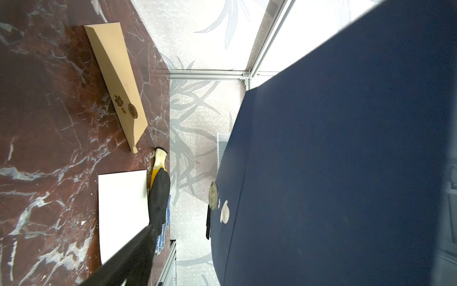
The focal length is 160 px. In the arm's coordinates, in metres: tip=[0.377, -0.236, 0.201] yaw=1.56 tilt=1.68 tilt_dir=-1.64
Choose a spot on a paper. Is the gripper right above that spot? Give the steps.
Paper: pixel (122, 194)
Going straight down, the gripper lands: left of the picture
Error right in the picture ≈ -0.193 m (measured parallel to the ground, though from here the point appears right of the landing spot)
Error up in the picture ≈ 0.153 m
Picture right, in the arm's axes = (cos(yaw), sin(yaw)) = (cos(1.56), sin(1.56)) = (0.011, 1.000)
Picture up, in the arm's axes = (-sin(yaw), cos(yaw)) = (-1.000, 0.011)
Move = error right × picture right + error up × picture up = -0.193 × (0.011, 1.000) + 0.153 × (-1.000, 0.011) = (-0.155, -0.191) m
New position = tip + move = (0.377, -0.236) + (-0.155, -0.191) = (0.222, -0.427) m
Distance to move = √((-0.155)² + (-0.191)²) = 0.246 m
Lined up (within 0.02 m)? 0.246 ≥ 0.02, so no
